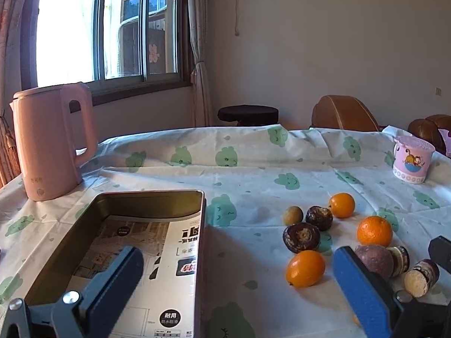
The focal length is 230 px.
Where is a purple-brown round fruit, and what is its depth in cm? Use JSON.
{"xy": [300, 237], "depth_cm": 23.8}
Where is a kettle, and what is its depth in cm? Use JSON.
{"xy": [48, 160], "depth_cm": 32.1}
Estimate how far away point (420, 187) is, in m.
0.373
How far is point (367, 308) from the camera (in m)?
0.069
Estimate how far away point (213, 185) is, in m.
0.384
